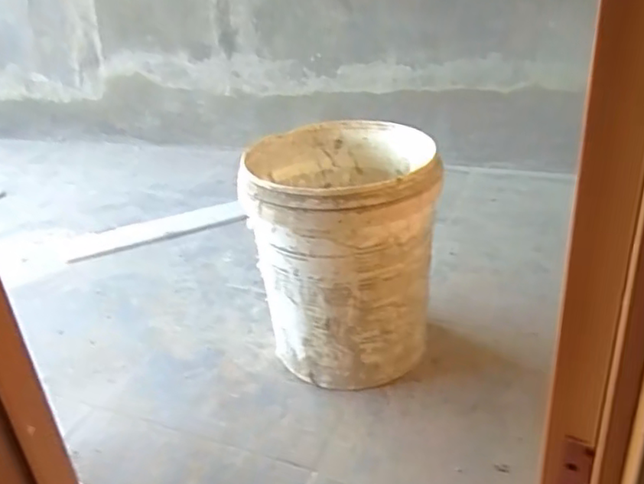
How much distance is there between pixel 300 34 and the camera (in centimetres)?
186.0

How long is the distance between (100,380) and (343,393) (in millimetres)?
443

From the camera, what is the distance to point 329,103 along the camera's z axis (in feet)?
6.38

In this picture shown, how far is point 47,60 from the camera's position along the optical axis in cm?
225.7

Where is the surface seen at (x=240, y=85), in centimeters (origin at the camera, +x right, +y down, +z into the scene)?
(-27.5, -52.9, 204.3)

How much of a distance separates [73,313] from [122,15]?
120.4 centimetres

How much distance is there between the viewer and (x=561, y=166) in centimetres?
170.6

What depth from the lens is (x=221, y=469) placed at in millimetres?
888

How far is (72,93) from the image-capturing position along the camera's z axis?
2.29 meters

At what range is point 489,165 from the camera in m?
1.80

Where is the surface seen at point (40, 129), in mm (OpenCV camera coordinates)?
(-1129, -452, 2420)

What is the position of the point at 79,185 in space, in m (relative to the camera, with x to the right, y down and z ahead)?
(-0.836, -0.194, 2.086)

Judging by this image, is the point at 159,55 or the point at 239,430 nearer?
the point at 239,430

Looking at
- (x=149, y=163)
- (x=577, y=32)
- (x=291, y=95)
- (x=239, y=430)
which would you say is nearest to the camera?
(x=239, y=430)

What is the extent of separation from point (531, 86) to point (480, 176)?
293 millimetres

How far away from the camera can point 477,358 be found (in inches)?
42.62

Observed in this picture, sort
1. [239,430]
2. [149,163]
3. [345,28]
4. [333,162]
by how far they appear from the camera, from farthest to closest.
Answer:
[149,163], [345,28], [333,162], [239,430]

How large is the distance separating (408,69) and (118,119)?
1126 millimetres

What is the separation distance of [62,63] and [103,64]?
0.19m

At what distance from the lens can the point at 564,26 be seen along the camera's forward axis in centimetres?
157.9

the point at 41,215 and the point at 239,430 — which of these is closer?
the point at 239,430

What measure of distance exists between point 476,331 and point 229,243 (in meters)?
0.66

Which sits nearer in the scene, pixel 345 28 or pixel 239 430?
pixel 239 430
